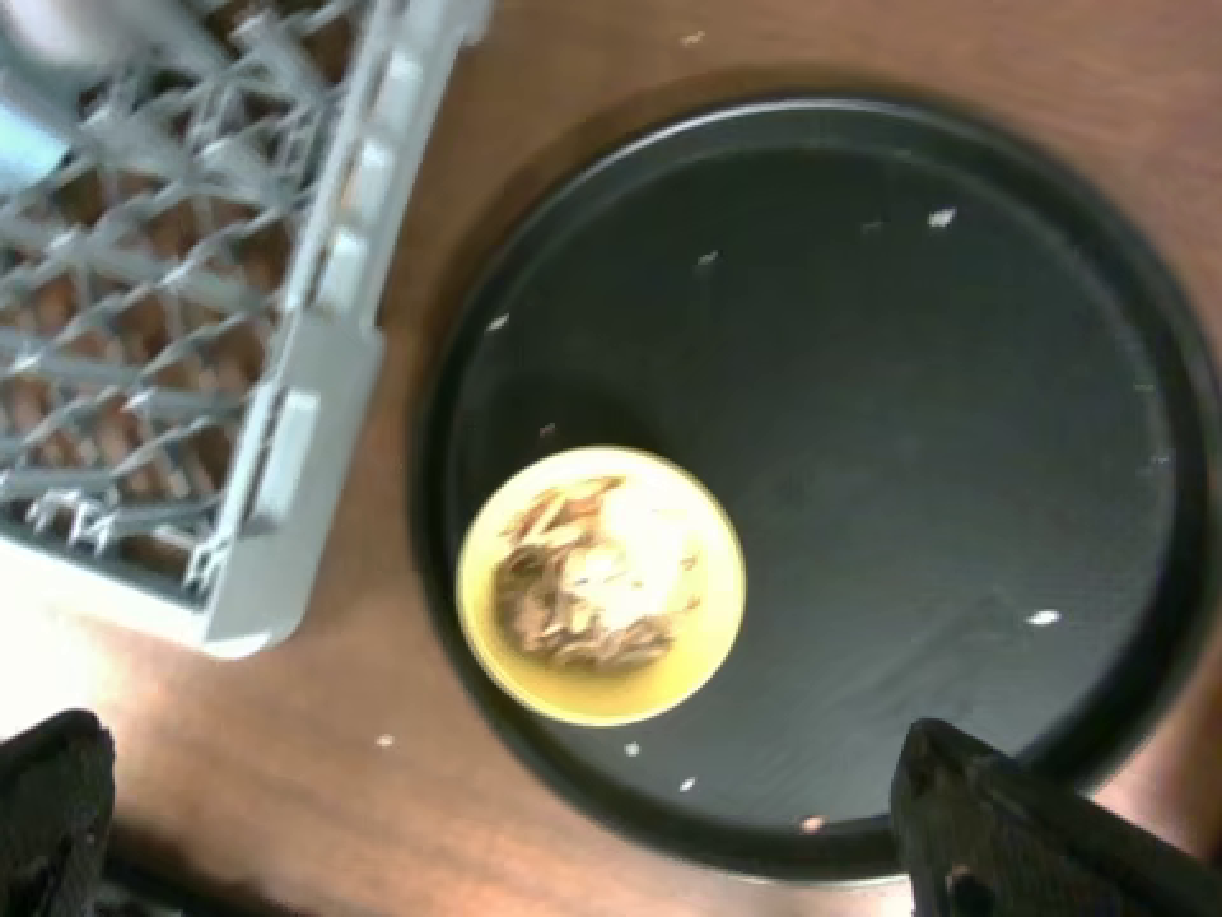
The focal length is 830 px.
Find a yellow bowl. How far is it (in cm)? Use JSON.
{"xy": [591, 699], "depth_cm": 37.9}
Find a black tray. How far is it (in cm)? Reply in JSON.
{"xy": [823, 301], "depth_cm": 39.4}
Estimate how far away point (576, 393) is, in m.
0.410
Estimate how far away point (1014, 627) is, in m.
0.381
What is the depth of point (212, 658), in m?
0.435
